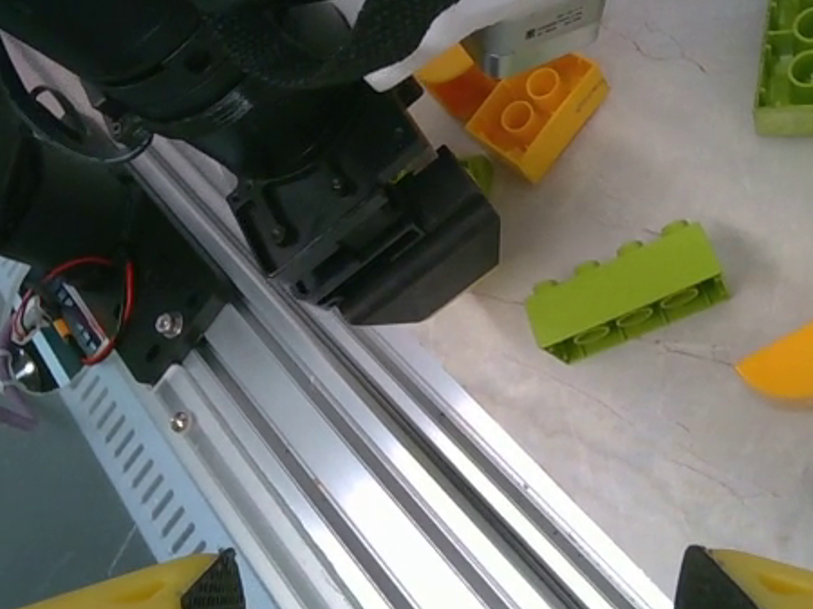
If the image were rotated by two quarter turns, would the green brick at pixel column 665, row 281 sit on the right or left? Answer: Left.
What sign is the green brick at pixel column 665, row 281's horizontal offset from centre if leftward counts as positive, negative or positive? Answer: Negative.
